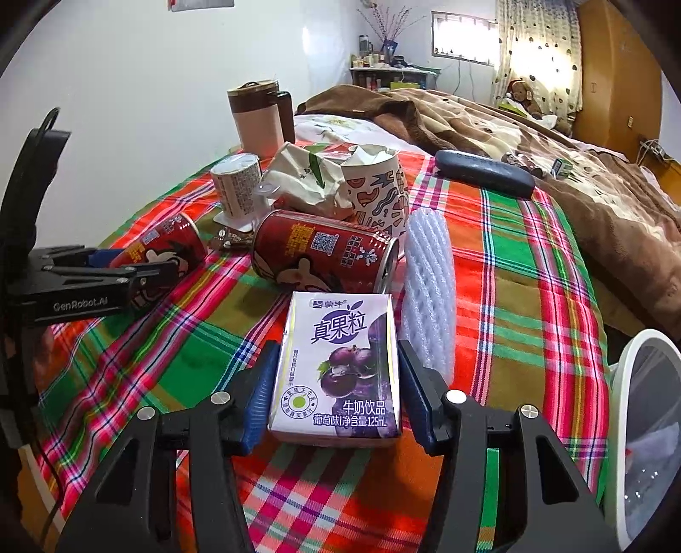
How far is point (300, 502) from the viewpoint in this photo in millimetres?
88

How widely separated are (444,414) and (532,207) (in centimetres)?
30.5

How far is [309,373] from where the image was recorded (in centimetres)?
10.0

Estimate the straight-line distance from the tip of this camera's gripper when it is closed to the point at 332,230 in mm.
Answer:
68

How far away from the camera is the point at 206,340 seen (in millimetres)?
154

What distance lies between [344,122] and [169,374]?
766 mm

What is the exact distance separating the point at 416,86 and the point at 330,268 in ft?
7.630

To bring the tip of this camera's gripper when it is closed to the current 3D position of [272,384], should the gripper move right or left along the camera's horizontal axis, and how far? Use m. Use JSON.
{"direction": "left", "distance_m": 0.026}

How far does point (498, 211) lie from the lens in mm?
239

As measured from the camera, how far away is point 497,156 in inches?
21.74

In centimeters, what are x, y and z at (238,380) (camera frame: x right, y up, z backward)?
(-3.4, -3.5, -8.5)

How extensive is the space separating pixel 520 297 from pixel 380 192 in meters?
0.128

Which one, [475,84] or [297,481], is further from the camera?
[475,84]

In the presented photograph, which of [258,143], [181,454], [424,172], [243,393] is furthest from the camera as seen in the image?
[258,143]

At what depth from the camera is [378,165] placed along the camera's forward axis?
0.149 meters

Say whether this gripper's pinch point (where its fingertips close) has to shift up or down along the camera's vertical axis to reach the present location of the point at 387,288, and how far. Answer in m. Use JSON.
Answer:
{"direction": "up", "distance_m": 0.033}

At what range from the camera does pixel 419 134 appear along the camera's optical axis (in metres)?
0.577

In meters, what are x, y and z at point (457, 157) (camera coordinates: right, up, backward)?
(0.163, 0.166, -0.291)

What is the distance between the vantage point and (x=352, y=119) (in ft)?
2.294

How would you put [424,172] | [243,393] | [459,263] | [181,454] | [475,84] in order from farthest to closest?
[475,84], [424,172], [459,263], [181,454], [243,393]

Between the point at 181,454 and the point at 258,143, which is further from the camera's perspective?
the point at 258,143

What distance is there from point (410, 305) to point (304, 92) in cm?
189.6

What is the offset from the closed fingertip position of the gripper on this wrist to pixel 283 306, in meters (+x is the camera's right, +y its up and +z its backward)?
(-0.034, 0.020, -0.041)

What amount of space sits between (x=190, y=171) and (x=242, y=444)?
4.351 ft

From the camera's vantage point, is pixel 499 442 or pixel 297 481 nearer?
pixel 499 442

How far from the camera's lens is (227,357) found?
0.476ft

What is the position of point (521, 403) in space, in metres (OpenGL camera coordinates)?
(0.106, -0.068, -0.109)
